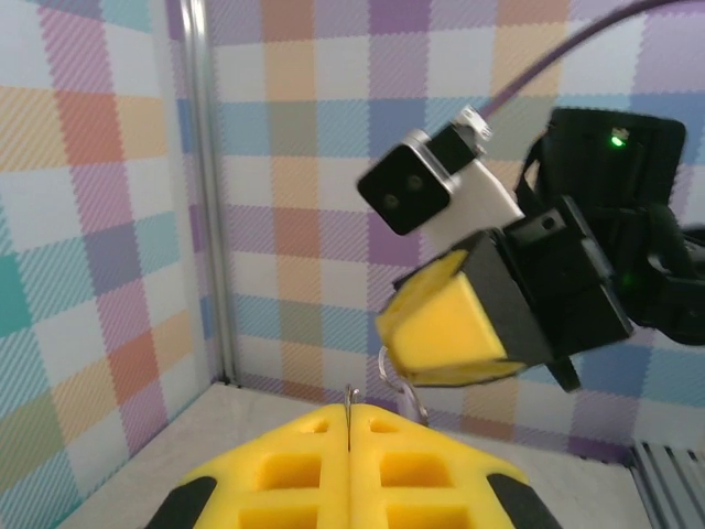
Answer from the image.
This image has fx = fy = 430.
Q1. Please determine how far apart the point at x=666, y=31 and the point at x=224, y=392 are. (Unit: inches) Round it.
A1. Straight line: 34 in.

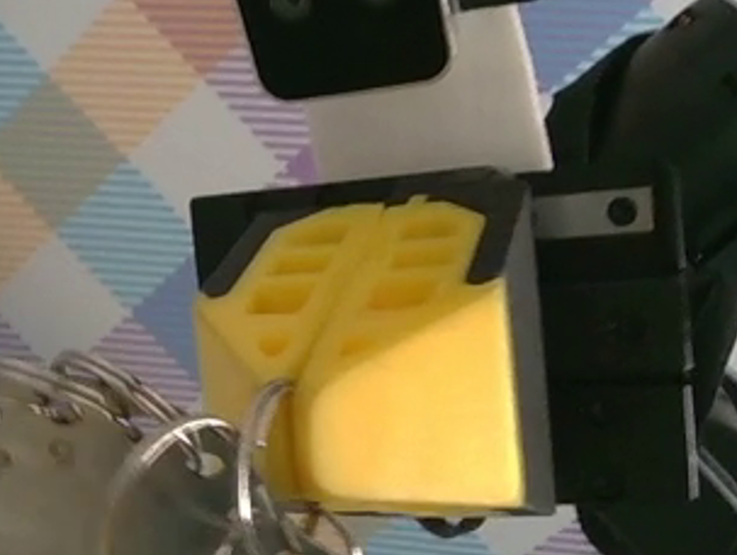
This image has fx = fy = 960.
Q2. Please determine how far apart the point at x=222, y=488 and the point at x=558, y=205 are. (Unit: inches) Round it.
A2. Straight line: 4 in.

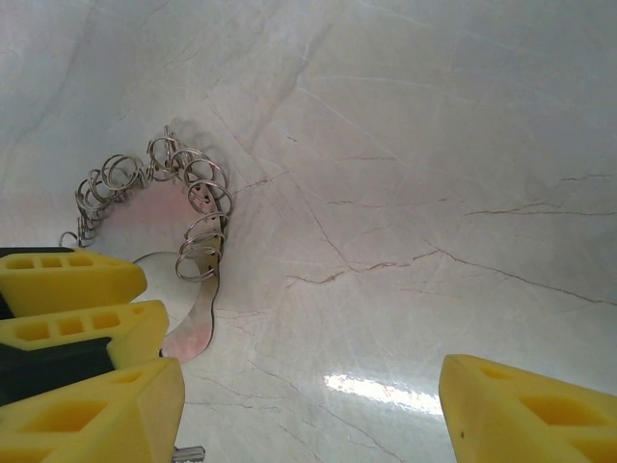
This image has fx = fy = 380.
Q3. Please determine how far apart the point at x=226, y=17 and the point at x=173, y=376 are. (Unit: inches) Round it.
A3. Straight line: 6 in.

